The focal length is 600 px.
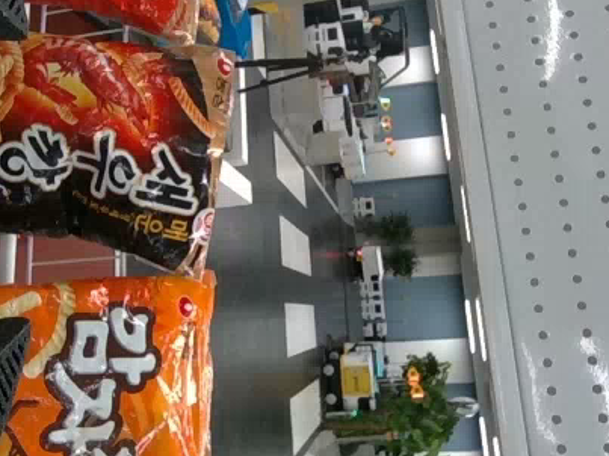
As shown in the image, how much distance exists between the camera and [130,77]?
1.249 ft

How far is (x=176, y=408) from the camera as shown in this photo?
35.4 cm

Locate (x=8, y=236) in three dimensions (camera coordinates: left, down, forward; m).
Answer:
(0.227, 0.007, 0.442)

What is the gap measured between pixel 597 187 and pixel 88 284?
0.315 meters

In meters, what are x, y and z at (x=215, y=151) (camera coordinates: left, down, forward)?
(0.062, -0.053, 0.405)

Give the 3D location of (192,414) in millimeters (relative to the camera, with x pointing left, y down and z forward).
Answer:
(68, 113, 367)

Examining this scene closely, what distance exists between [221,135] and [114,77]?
82 mm

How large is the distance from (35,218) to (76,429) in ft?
0.432

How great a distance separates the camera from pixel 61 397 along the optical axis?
32.3 cm

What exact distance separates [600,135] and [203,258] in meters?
0.270

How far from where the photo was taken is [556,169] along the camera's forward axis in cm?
38.4

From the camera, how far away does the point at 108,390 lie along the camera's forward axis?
0.336 meters

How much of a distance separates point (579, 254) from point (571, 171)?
0.052 m

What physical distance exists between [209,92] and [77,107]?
0.297ft

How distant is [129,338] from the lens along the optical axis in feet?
1.143

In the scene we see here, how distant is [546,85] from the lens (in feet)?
1.289

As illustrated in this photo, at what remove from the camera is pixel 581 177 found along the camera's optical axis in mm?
382

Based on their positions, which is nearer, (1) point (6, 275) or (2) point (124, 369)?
(2) point (124, 369)

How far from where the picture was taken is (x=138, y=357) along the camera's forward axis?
0.348 metres
